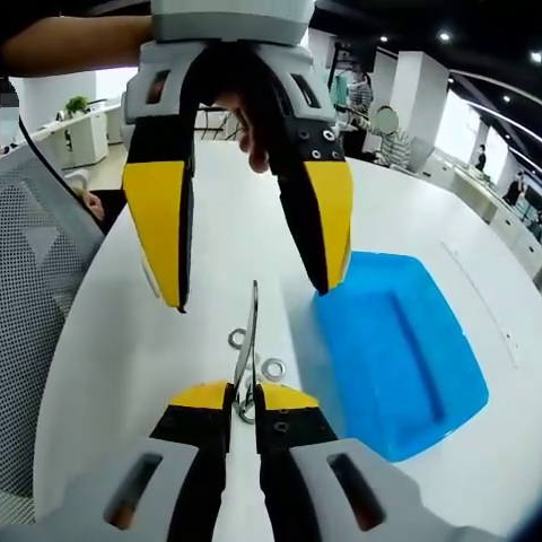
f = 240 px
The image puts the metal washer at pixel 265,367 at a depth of 169 mm.
